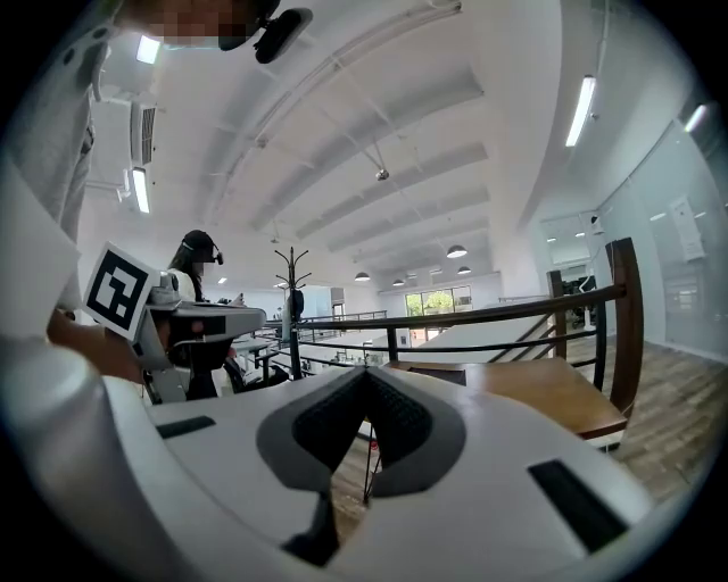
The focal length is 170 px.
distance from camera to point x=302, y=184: 3.2 m
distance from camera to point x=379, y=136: 2.2 m
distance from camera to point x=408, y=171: 3.3 m
